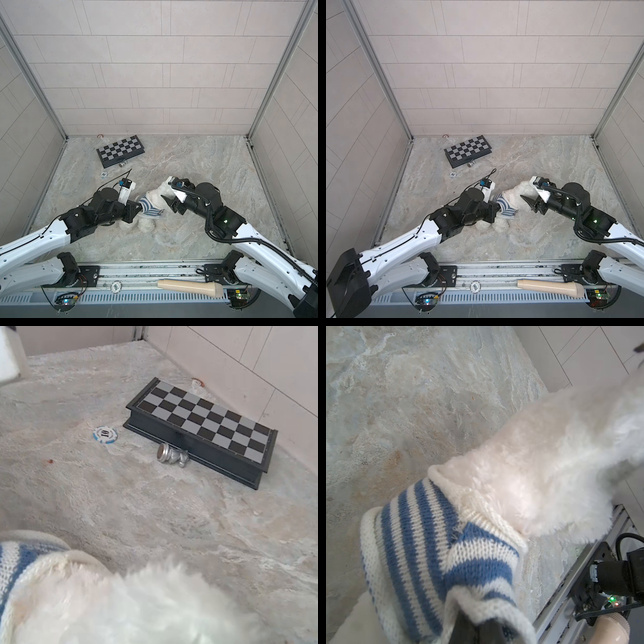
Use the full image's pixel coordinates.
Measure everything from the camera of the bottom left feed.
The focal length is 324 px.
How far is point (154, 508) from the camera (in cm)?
45.8
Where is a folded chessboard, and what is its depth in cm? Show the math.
Position in the image: (202, 426)
Opposite edges: (133, 398), (270, 462)
Apparent span = sqrt((270 - 133)**2 + (462 - 398)**2) = 151 px
Actual span ~ 24.9 cm
Distance from the camera = focal length * actual span / apparent span = 324 * 24.9 / 151 = 53.4 cm
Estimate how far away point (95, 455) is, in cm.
50.7
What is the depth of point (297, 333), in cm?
56.4
